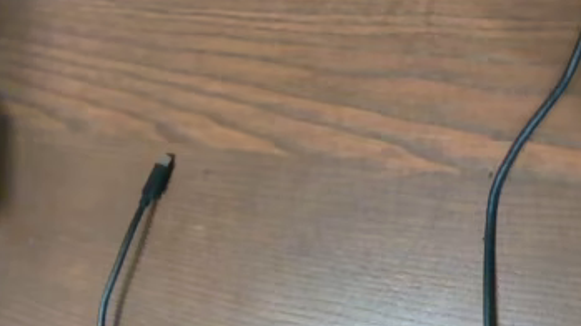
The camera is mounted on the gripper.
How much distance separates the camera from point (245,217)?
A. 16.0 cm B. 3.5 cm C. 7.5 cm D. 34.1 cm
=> D
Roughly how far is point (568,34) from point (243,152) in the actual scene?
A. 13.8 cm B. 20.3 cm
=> B
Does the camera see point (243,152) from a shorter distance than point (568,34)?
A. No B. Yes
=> A
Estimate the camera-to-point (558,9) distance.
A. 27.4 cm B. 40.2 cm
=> A
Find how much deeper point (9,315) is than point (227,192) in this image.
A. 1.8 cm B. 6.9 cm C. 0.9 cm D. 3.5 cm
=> B
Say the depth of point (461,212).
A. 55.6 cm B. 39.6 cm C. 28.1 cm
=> C
